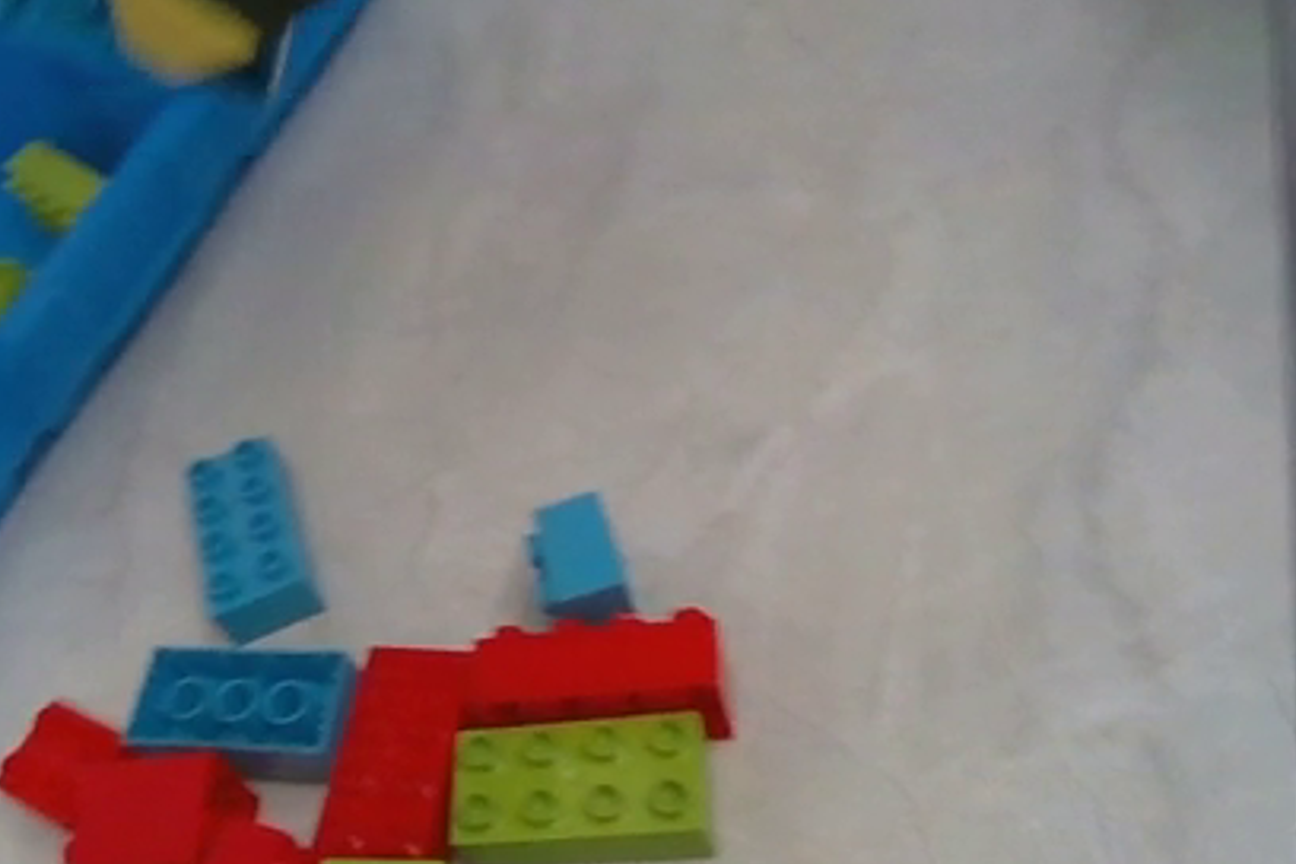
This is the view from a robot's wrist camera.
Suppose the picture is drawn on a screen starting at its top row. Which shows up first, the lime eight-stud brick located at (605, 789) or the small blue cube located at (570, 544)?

the small blue cube

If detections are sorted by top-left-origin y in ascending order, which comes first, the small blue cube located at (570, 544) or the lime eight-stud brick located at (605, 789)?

the small blue cube

